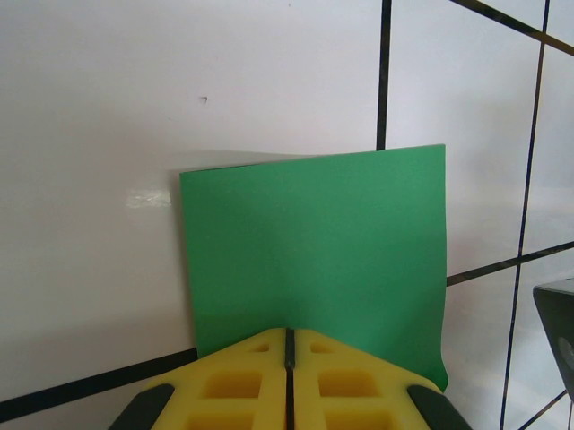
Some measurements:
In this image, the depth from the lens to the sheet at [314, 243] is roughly 9.6 cm.
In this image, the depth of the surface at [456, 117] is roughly 12.6 cm.
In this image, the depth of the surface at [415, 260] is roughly 12.1 cm.
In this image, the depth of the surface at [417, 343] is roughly 12.9 cm.
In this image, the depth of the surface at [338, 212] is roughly 9.9 cm.
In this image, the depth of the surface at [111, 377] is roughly 7.2 cm.
